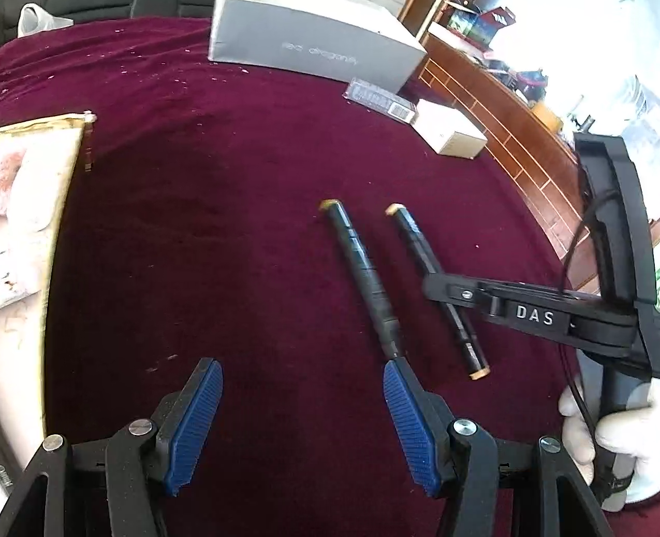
how far is it the loose marker located at (364, 270) to the small silver carton located at (382, 102) Answer: 27.6 centimetres.
What's the distance between the cream box located at (452, 133) and the held marker located at (418, 244)? Answer: 21.6 centimetres.
Work out how far the long grey box located at (309, 45) is from the camera's viewpoint. Answer: 33.2 centimetres.
How far back from the lens is the spot at pixel (143, 58)? Answer: 28.0 centimetres.
Find which of the loose marker located at (364, 270) and the cream box located at (452, 133) lies farther from the camera. Answer: The cream box.
How far is the wooden ledge located at (522, 151) to the long grey box located at (309, 45)? Answer: 79.6 centimetres.
